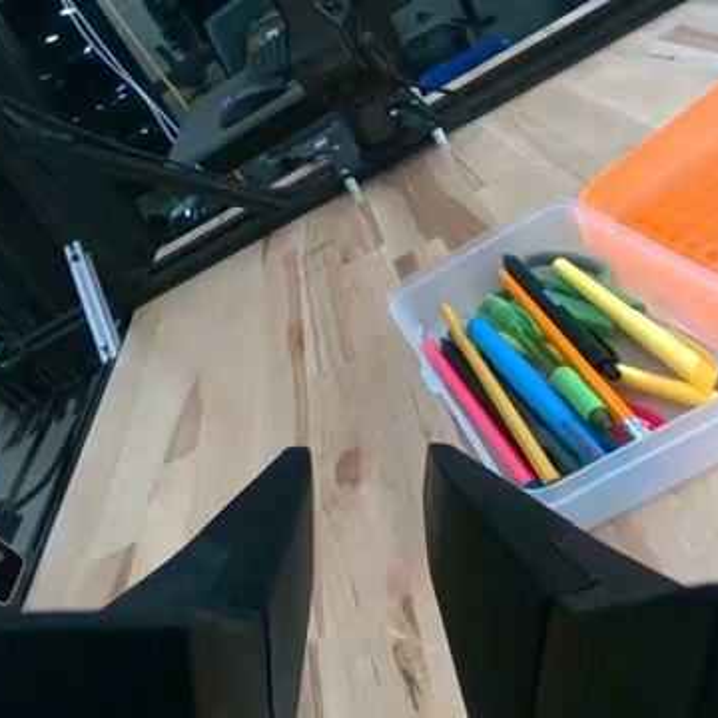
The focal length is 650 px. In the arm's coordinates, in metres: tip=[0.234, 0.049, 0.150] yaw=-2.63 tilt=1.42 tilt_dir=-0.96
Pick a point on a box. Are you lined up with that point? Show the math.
Box: at (611, 379)
Where the gripper would land if lowered straight down: below the image
Offset right in the image ≈ 0.065 m
Offset up in the image ≈ 0.173 m
Image right, in the arm's axes = (cos(yaw), sin(yaw)) = (cos(-2.63), sin(-2.63)) = (-0.872, -0.490)
Image up, in the arm's axes = (-sin(yaw), cos(yaw)) = (0.490, -0.872)
Move = offset right * image right + offset up * image up = 0.065 * (-0.872, -0.490) + 0.173 * (0.490, -0.872) = (0.028, -0.183) m
New position = tip + move = (0.234, 0.049) + (0.028, -0.183) = (0.262, -0.134) m
Distance to move = sqrt(0.028^2 + (-0.183)^2) = 0.185 m
Lined up (within 0.02 m)? 0.185 >= 0.02, so no
